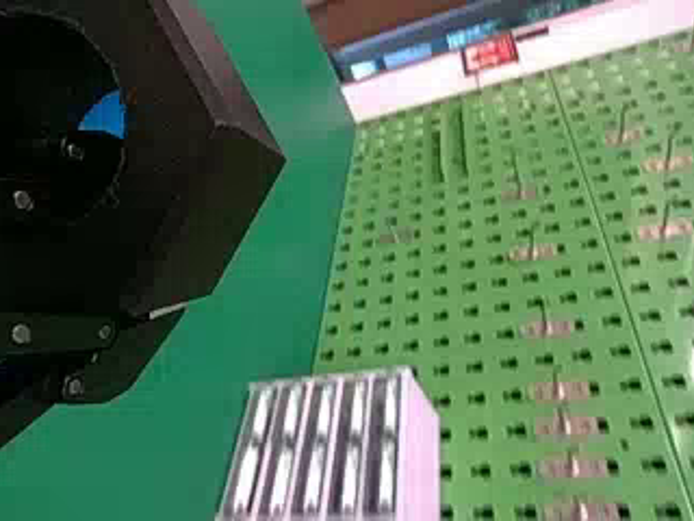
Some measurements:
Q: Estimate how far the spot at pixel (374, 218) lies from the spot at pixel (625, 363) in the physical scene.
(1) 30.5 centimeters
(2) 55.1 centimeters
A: 2
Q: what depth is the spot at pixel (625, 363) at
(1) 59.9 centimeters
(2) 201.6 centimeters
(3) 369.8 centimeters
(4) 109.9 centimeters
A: 1
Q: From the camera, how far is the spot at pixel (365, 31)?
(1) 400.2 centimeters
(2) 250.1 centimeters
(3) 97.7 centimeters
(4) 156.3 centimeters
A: 2
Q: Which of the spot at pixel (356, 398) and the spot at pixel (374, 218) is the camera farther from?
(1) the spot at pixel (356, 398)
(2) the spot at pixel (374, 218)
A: 2
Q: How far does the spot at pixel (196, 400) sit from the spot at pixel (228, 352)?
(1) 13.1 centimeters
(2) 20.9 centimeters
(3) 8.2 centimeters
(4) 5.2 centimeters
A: 3
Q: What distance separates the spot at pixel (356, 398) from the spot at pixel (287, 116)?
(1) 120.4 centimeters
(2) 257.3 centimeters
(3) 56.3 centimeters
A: 3
